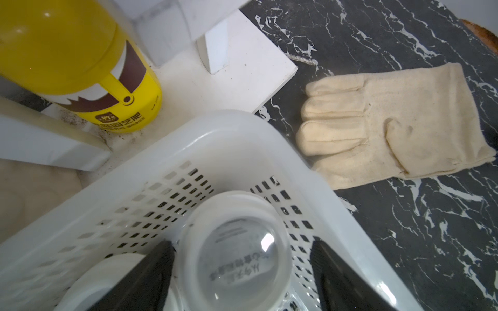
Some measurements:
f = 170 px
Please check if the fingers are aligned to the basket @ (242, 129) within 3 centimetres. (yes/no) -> no
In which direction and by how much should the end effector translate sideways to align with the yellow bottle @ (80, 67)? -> left 9.0 centimetres
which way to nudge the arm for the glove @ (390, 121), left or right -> right
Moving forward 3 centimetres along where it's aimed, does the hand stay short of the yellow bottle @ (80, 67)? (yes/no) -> yes
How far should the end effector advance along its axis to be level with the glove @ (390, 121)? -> 14.4 centimetres
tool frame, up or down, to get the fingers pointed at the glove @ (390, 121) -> up
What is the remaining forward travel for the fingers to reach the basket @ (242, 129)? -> 2.9 centimetres
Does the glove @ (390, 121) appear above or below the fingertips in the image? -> above
